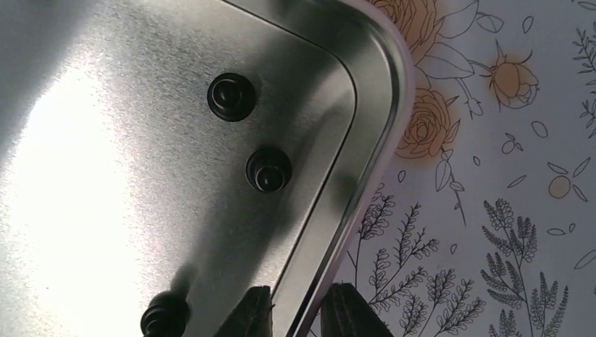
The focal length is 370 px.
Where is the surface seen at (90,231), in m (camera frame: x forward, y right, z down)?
(0.131, -0.076, 0.023)

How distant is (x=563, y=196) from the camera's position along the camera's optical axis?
145mm

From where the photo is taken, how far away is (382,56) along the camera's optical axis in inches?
5.18

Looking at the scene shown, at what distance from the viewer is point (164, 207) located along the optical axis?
132 mm

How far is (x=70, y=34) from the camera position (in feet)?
0.40

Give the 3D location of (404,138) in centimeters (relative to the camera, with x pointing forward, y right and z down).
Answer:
(13.7, 4.0, -1.1)

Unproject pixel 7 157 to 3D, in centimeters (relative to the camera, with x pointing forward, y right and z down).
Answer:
(12.5, -10.1, -0.4)

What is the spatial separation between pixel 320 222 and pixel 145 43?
3.46 inches

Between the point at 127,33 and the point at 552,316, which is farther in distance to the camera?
the point at 552,316

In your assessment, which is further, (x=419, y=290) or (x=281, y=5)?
(x=419, y=290)

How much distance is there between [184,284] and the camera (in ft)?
0.45

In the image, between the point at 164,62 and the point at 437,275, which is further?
the point at 437,275

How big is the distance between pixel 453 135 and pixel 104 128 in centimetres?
12.7

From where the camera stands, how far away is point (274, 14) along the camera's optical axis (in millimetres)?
126

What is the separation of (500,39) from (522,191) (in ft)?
0.20

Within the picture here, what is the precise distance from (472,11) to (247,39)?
0.08m

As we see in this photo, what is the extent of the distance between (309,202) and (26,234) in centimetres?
10.3

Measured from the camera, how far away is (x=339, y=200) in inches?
5.38

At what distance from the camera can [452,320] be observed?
14.9 cm

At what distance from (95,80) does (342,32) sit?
0.09 meters

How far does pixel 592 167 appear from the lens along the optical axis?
144mm
